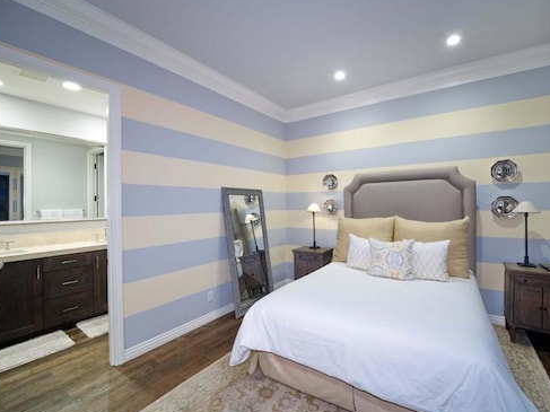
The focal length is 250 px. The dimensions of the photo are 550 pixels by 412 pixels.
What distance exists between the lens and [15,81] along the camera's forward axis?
2.87 m

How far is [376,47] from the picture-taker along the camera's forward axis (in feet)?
8.03

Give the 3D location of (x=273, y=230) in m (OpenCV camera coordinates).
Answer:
(0.01, 0.39, 4.05)

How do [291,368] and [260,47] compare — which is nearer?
[291,368]

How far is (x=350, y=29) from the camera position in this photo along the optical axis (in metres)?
2.21

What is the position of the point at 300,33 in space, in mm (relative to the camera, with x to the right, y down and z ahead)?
(252, -1598, 2281)

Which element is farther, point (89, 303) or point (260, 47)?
point (89, 303)

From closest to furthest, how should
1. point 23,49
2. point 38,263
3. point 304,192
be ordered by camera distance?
point 23,49 < point 38,263 < point 304,192

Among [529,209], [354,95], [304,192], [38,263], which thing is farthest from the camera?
[304,192]

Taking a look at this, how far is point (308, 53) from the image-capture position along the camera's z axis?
8.50 feet

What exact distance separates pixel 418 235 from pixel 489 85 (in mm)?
1887

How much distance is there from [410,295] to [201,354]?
1.96m

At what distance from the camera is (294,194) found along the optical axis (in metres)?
4.27

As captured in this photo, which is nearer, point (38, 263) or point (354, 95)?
point (38, 263)

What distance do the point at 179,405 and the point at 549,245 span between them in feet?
12.0

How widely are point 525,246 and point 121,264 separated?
385 cm

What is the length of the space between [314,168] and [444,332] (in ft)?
9.65

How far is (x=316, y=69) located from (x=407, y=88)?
124 centimetres

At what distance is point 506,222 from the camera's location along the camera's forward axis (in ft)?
8.55

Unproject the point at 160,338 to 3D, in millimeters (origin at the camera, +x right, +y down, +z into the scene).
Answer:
(-1114, 1306, 2634)

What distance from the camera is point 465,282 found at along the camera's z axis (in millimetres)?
2220

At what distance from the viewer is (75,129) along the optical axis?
3705 mm

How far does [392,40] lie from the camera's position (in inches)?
91.2
